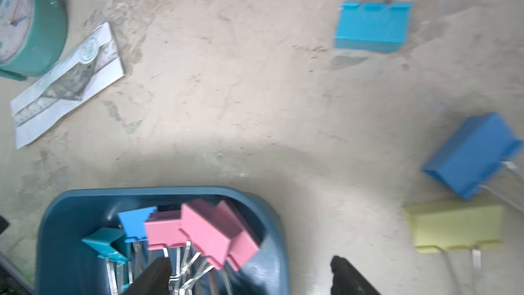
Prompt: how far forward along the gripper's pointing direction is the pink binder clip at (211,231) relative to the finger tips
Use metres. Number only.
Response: 0.070

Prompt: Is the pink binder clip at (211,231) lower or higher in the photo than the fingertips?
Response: higher

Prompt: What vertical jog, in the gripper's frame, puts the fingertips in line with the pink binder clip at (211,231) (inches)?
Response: down by 2.0

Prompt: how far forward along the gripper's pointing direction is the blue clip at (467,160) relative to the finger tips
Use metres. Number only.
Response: 0.073

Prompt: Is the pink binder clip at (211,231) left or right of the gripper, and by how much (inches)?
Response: left by 1.3

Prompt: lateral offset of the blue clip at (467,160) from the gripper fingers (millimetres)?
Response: right by 152

